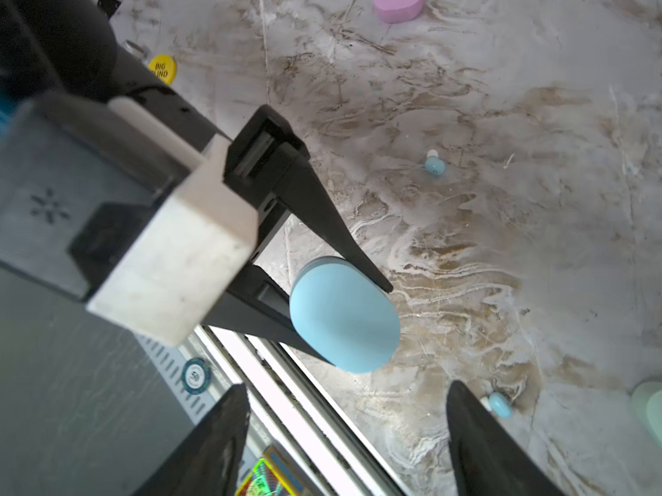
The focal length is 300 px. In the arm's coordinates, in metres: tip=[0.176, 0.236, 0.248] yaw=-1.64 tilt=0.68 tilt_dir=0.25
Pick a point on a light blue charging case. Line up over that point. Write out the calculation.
Light blue charging case: at (343, 313)
Spot straight below the gripper: (374, 361)
Offset right in the image ≈ -0.013 m
Offset up in the image ≈ 0.022 m
Image right, in the arm's axes = (cos(yaw), sin(yaw)) = (cos(-1.64), sin(-1.64)) = (-0.069, -0.998)
Image up, in the arm's axes = (-sin(yaw), cos(yaw)) = (0.998, -0.069)
Move = offset right × image right + offset up × image up = -0.013 × (-0.069, -0.998) + 0.022 × (0.998, -0.069) = (0.023, 0.011) m
Target = tip + move = (0.176, 0.236) + (0.023, 0.011) = (0.199, 0.247) m
Length of the move = √(0.023² + 0.011²) = 0.025 m
Lined up before moving (within 0.02 m)? 0.025 ≥ 0.02, so no
